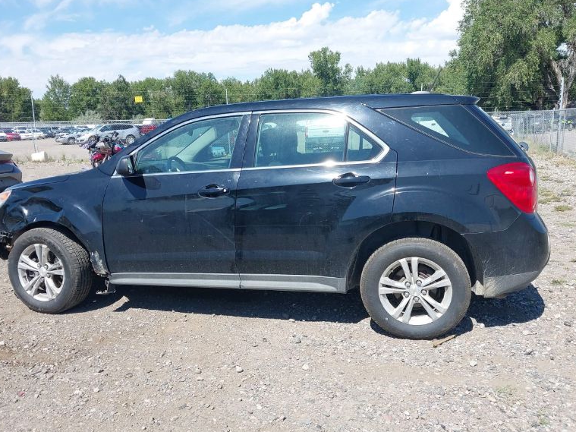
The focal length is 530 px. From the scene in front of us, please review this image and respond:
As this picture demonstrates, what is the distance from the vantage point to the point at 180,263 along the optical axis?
4.46 m

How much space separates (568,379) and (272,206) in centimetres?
236

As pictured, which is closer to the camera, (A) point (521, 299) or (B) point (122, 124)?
(A) point (521, 299)

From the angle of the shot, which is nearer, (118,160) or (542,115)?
(118,160)

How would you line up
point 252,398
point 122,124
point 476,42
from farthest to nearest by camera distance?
1. point 476,42
2. point 122,124
3. point 252,398

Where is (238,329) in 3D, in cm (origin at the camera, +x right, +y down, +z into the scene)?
(-42, 96, 444)

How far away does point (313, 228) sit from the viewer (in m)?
4.10

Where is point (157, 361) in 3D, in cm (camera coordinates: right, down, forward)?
(-97, 108, 391)

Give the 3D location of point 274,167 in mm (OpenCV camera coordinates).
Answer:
(-110, -389, 4231)

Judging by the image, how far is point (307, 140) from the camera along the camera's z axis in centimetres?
423

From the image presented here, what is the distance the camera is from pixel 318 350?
4.03 metres

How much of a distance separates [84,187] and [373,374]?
293 centimetres

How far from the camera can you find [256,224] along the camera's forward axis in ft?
13.8

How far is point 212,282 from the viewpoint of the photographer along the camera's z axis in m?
4.42

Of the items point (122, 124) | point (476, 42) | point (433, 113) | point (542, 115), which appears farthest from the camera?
point (476, 42)

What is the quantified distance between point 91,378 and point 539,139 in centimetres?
2475

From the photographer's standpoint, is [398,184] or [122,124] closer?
[398,184]

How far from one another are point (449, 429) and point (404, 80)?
77.5 meters

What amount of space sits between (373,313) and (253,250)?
1072 mm

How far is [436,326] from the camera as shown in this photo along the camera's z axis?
4.03 metres

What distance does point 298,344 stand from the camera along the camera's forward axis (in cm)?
414

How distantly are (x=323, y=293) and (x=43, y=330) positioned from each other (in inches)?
102

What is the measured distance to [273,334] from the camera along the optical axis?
433cm
